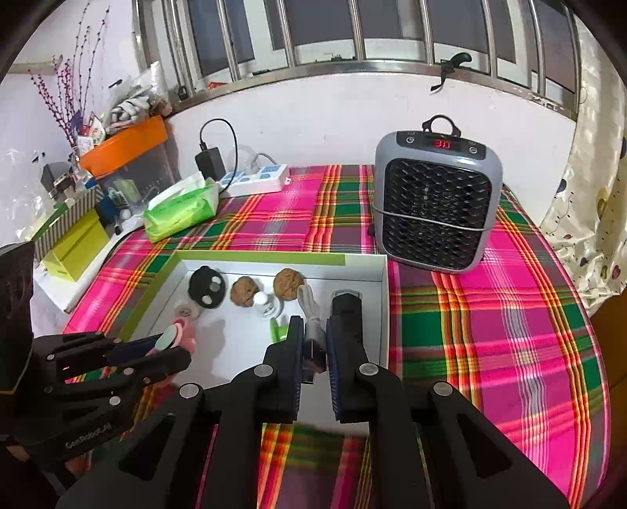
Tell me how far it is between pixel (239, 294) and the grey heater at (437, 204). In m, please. Approximately 0.191 metres
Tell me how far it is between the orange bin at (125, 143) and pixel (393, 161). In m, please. Approximately 0.553 metres
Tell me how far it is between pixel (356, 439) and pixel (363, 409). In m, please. Approximately 0.100 metres
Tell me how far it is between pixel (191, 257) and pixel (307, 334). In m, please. Approximately 0.207 metres
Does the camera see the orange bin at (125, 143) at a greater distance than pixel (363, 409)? Yes
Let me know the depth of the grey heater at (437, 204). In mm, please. Approximately 177 millimetres
